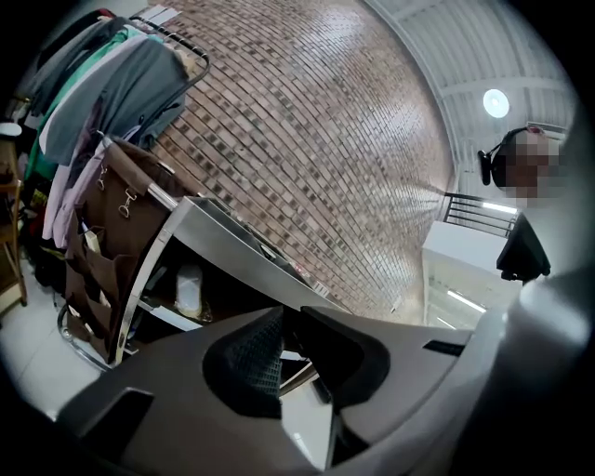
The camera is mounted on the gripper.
Estimate depth: the surface at 336,291. Give it in centimetres.
=> Roughly 121.3 cm.
Estimate depth: the surface at 333,222. Give it in centimetres.
=> Roughly 100.3 cm.
Estimate depth: the surface at 391,301. Give it in centimetres.
=> Roughly 188.5 cm.
Estimate depth: the surface at 325,120. Give it in centimetres.
=> Roughly 78.5 cm.
Estimate depth: the surface at 255,149. Give it in centimetres.
=> Roughly 68.7 cm.
Estimate depth: the surface at 339,134. Give it in centimetres.
=> Roughly 85.0 cm.
Using depth, how far is the surface at 333,222 from the surface at 336,291? Give it in centimetres.
=> My estimate is 66.1 cm.
